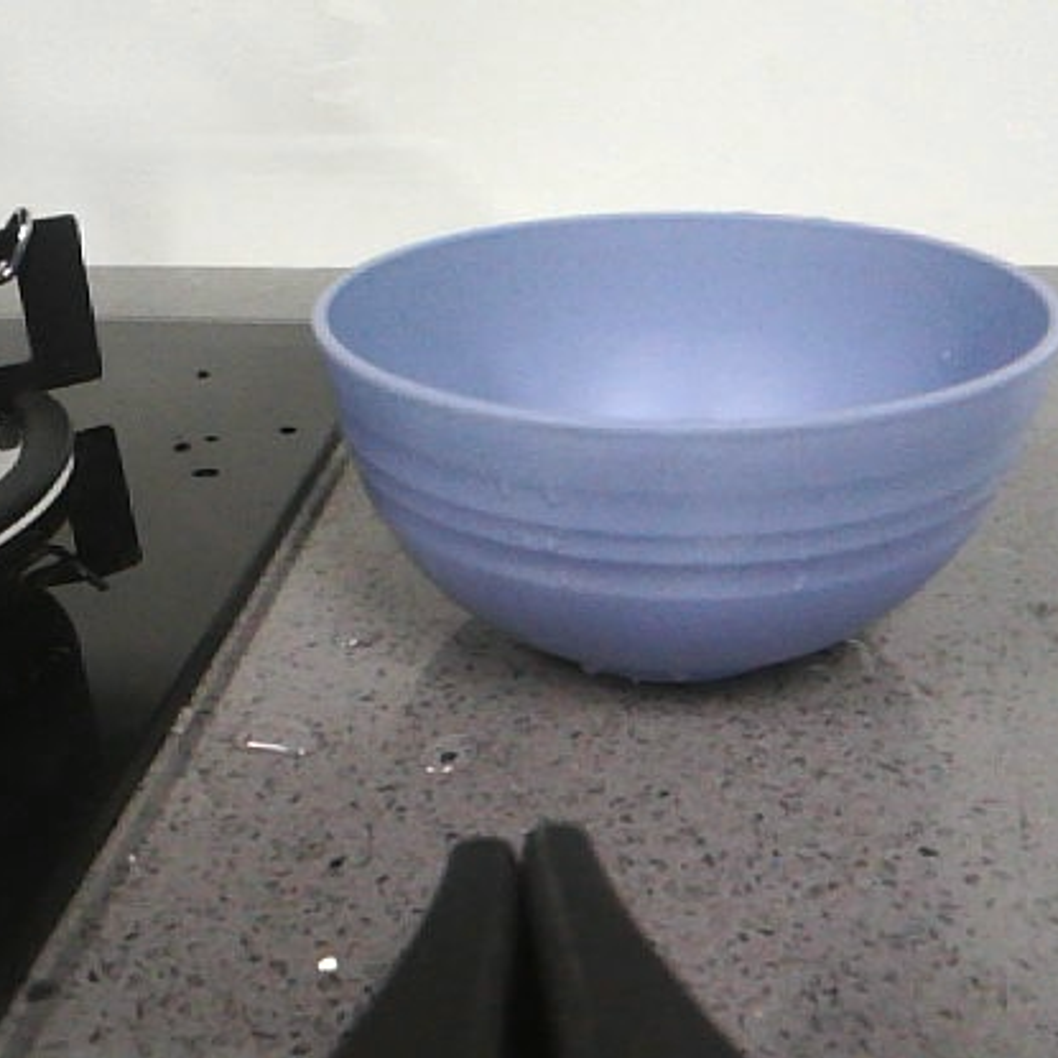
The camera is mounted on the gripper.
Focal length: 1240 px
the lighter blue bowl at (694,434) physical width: 12.0 centimeters
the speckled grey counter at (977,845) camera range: 21.8 centimeters
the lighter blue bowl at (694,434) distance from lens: 18.8 centimeters
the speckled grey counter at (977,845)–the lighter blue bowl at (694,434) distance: 9.1 centimeters
